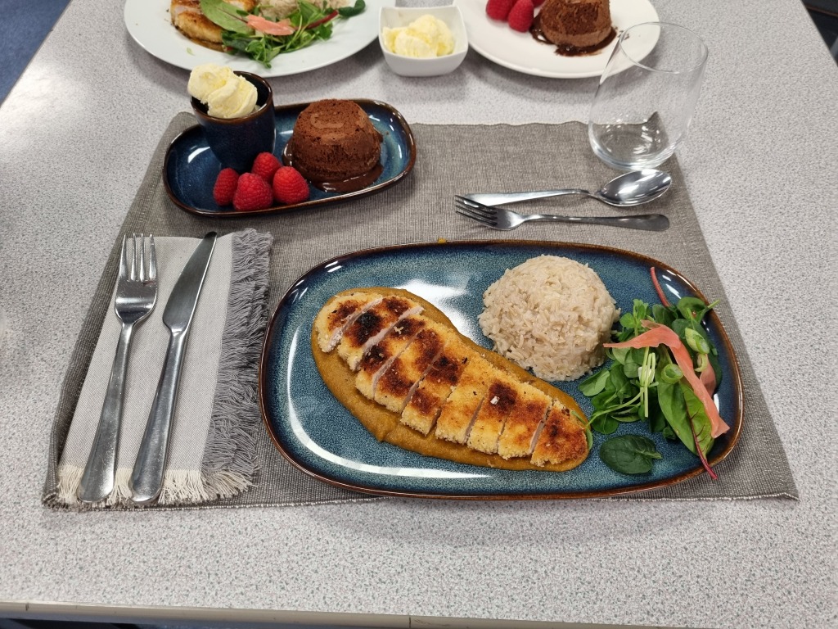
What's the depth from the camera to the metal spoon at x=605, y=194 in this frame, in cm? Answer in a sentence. Along the camera's viewing axis, the metal spoon at x=605, y=194 is 62.1 centimeters out.
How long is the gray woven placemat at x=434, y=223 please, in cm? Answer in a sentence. The span of the gray woven placemat at x=434, y=223 along its longest direction is 50.2 centimeters.
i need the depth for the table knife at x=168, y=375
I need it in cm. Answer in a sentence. The estimated depth of the table knife at x=168, y=375 from the camera is 49.8 centimeters.
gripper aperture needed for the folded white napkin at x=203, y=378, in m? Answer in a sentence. The width across the folded white napkin at x=203, y=378 works out to 0.117 meters.
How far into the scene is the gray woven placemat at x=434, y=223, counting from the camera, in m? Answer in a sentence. The range from the camera to the gray woven placemat at x=434, y=223 is 0.615 meters.
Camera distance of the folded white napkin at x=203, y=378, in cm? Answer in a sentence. The estimated depth of the folded white napkin at x=203, y=378 from the camera is 50.2 centimeters.
